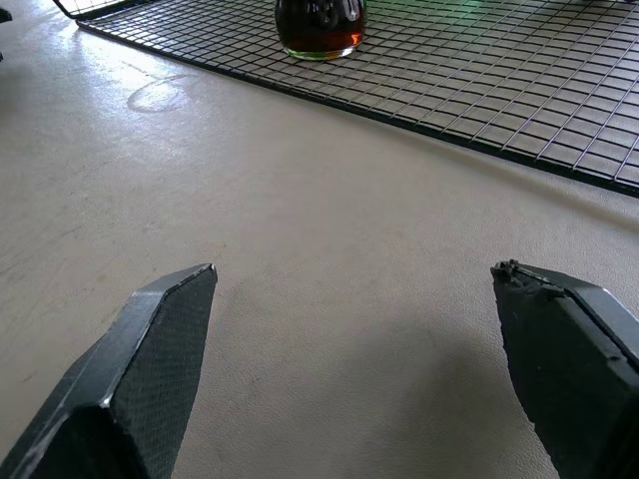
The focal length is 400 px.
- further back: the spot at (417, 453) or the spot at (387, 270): The spot at (387, 270)
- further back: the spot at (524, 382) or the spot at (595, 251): The spot at (595, 251)
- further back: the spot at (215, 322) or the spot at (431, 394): The spot at (215, 322)
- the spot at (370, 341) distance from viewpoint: 104 mm
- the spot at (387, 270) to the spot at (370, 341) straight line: 25 mm
